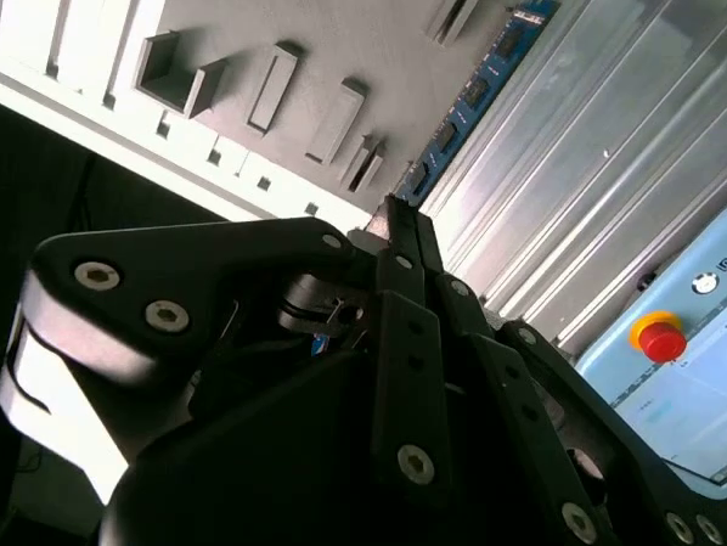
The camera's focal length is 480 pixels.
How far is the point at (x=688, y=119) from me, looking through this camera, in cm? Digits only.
32
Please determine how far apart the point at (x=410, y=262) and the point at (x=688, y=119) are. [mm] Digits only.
295
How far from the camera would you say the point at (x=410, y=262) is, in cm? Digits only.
13
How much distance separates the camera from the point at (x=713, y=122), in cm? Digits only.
31
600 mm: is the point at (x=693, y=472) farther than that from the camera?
No
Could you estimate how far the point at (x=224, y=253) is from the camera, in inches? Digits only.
4
